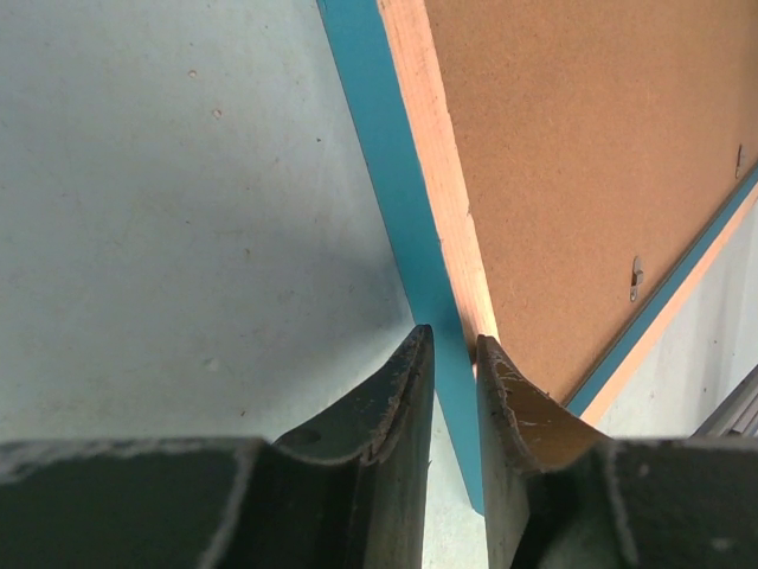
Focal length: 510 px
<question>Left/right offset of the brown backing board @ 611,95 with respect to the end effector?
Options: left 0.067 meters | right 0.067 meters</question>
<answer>right 0.067 meters</answer>
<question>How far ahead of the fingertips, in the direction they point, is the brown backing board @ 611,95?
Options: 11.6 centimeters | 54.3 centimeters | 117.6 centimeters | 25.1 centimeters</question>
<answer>11.6 centimeters</answer>
